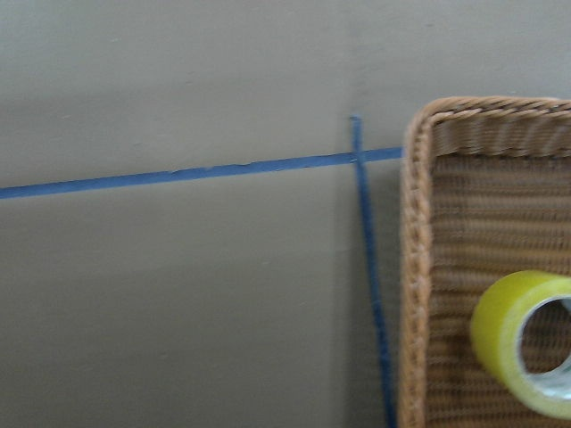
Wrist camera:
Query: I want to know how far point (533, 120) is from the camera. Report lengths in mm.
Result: 313 mm
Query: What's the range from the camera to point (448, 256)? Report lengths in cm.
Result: 36.2 cm
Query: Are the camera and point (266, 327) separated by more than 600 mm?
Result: no
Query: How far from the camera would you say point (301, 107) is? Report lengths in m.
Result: 0.373 m
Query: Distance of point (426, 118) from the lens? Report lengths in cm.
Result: 30.2 cm
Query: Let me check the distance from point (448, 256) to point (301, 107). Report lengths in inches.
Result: 7.3 in
